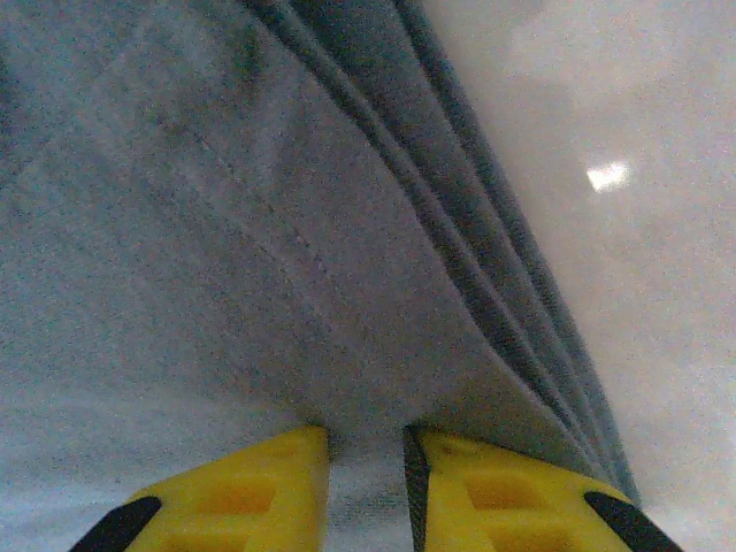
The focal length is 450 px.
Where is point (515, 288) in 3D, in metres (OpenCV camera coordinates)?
(0.022, 0.002, 0.066)

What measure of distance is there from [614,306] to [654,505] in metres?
0.069

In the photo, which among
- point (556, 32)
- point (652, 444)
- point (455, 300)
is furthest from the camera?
point (652, 444)

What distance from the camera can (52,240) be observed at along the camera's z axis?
0.223 feet

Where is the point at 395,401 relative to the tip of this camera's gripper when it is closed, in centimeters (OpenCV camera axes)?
(0.4, -1.3, -1.3)

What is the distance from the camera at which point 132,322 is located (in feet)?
0.246

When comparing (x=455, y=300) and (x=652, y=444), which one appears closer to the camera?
(x=455, y=300)

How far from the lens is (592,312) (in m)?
0.068

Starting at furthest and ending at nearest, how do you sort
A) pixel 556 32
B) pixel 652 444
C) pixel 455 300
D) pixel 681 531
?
pixel 681 531
pixel 652 444
pixel 455 300
pixel 556 32

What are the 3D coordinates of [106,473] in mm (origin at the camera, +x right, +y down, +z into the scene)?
(-59, 45, 102)

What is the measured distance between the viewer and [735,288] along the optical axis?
2.56 inches

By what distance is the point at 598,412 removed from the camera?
8.3cm

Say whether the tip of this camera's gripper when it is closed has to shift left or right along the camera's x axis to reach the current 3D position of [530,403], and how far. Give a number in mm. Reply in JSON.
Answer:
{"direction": "right", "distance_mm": 26}

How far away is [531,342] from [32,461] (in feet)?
0.370

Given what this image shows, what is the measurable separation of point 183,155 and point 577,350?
0.217 feet

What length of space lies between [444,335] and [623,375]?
0.113ft

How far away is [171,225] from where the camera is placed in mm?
65

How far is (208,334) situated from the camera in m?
0.075

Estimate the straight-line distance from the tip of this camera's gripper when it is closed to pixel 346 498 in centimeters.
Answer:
1.8

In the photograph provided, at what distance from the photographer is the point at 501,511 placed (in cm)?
5.9

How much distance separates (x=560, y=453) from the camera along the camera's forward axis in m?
0.077

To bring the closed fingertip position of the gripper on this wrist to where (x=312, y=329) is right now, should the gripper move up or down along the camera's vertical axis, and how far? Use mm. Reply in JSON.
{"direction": "up", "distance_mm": 27}

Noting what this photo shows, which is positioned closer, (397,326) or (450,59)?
(450,59)

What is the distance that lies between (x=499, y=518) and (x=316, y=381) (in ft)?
0.117

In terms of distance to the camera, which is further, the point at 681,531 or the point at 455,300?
the point at 681,531

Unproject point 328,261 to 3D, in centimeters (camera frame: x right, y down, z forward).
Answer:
(-0.5, -0.2, 6.6)
